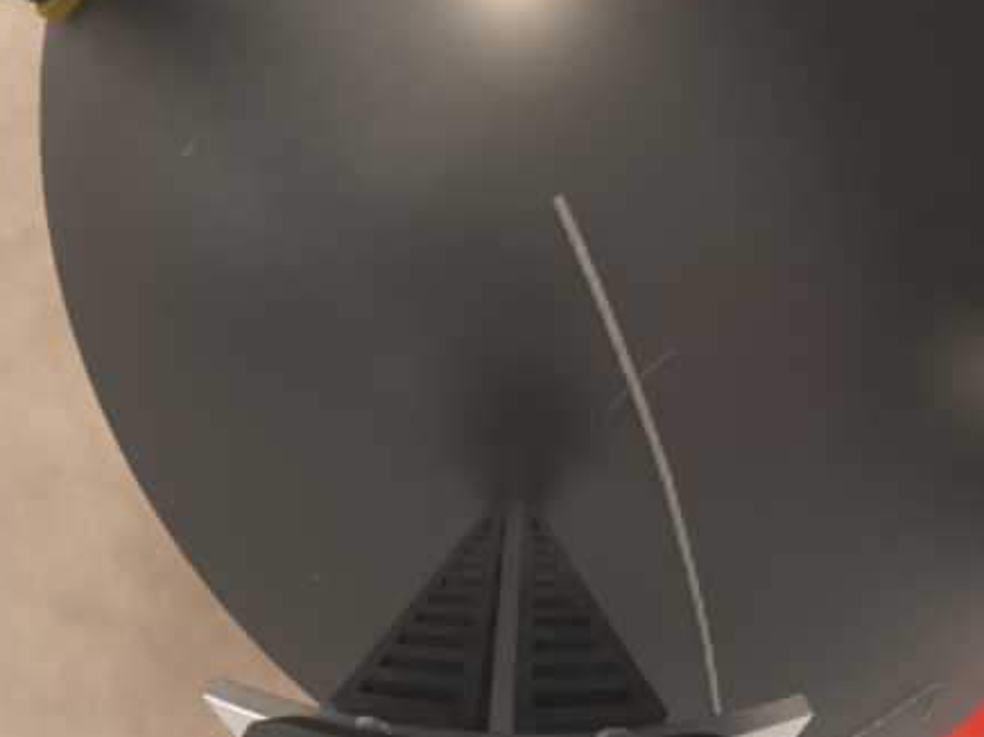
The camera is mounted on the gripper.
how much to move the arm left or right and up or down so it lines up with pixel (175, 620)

Left by 35.1 centimetres, down by 22.0 centimetres.

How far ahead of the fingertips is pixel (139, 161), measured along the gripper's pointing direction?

Around 0.6 centimetres.

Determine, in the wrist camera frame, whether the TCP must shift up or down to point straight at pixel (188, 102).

Up.

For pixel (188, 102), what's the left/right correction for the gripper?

Left by 12.3 centimetres.

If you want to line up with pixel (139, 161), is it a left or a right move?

Left.

